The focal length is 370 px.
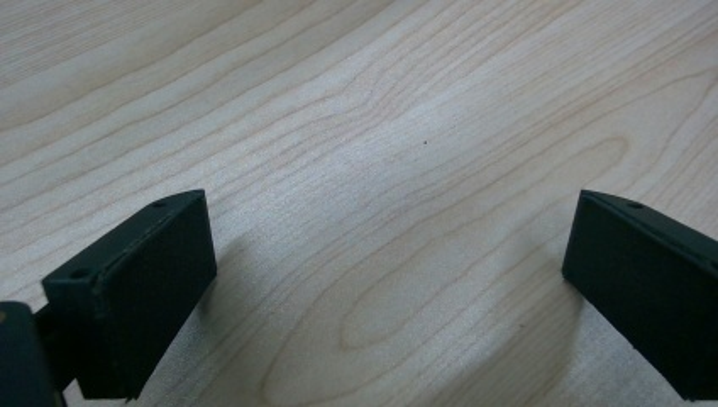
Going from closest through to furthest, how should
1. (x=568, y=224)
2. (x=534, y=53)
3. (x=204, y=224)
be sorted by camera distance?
(x=204, y=224), (x=568, y=224), (x=534, y=53)

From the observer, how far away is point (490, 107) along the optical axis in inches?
4.35

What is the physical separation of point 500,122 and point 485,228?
0.112 feet

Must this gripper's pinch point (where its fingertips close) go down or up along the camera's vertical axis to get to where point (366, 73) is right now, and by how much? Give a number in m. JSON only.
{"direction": "up", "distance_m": 0.043}

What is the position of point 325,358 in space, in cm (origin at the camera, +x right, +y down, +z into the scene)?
(-0.8, 3.5, 8.3)

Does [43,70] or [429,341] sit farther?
[43,70]

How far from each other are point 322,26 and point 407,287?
0.090m

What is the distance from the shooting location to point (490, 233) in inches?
3.74

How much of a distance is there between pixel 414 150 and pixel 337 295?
0.149 ft

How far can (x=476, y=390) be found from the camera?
81mm

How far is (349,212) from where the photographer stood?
0.097 metres

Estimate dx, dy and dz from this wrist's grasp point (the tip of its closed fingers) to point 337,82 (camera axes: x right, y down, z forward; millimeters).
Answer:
(-16, -40, 2)

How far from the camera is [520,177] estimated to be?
10.1 cm

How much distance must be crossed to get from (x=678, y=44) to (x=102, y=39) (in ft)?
0.626

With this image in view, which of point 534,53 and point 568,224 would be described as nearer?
point 568,224

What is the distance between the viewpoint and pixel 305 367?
8.3cm

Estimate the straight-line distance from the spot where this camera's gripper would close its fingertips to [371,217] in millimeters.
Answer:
17

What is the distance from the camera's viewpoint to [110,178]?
3.92 inches

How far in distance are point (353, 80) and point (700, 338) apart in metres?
0.099

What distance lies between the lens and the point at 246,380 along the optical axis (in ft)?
0.267

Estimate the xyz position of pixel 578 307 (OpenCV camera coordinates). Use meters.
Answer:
(0.053, 0.025, 0.088)

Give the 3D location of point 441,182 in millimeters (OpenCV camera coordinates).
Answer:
(22, -6, 101)

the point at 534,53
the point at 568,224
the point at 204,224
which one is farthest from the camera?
the point at 534,53

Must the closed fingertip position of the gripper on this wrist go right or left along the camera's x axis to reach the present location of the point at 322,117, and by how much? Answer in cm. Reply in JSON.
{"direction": "left", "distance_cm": 2.1}

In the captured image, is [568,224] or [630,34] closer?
[568,224]

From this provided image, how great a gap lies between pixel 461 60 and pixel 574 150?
1.74 inches

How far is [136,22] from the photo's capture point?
0.403 ft
